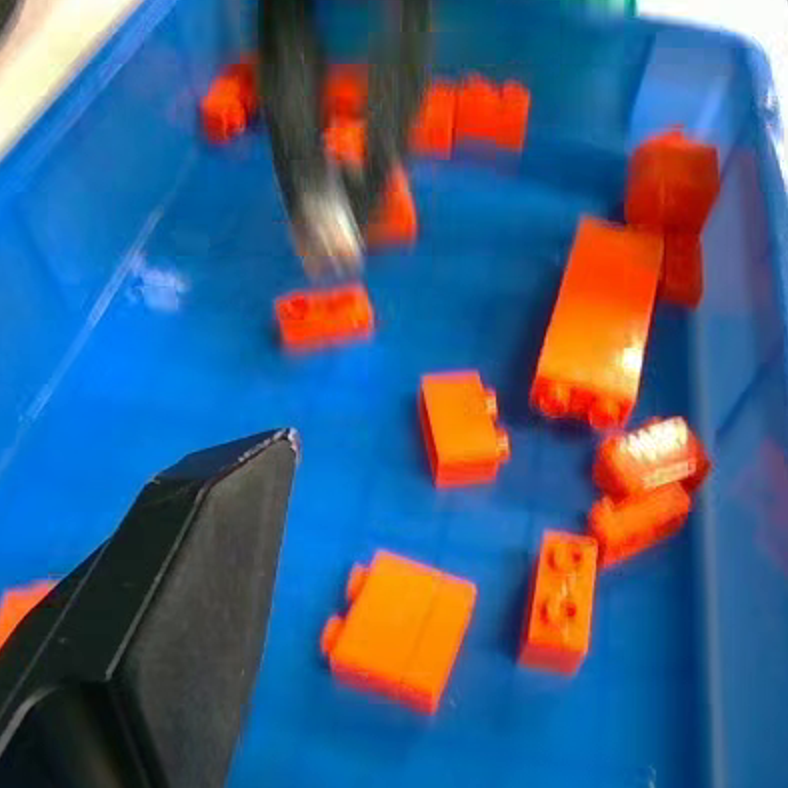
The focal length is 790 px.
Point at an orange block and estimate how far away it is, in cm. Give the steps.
Location: (597, 337)
Edges: (555, 313), (646, 337)
Size in pixels = sqrt((646 - 555)^2 + (337 - 313)^2) = 94 px
Real size ≈ 2.9 cm
Distance from the camera = focal length * real size / size in pixels = 790 * 2.9 / 94 = 24.4 cm
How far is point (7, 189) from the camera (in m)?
0.205
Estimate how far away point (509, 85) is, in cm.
32.4
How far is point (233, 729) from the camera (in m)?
0.078
